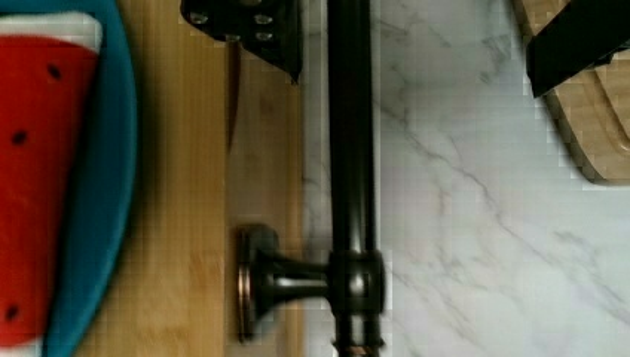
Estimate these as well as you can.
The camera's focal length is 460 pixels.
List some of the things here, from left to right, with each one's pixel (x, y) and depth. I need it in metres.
- red watermelon slice: [48, 63]; 0.160 m
- blue plate: [98, 204]; 0.172 m
- wooden cutting board: [220, 150]; 0.182 m
- wooden cutting board: [590, 112]; 0.261 m

